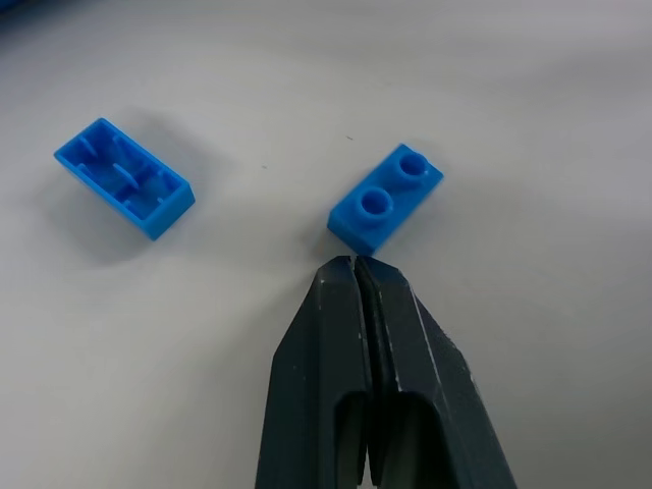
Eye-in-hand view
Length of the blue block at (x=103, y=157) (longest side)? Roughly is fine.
33mm end to end.

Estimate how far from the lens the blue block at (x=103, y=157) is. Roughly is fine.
Roughly 110mm from the viewpoint.

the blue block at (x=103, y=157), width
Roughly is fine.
Close to 16mm.

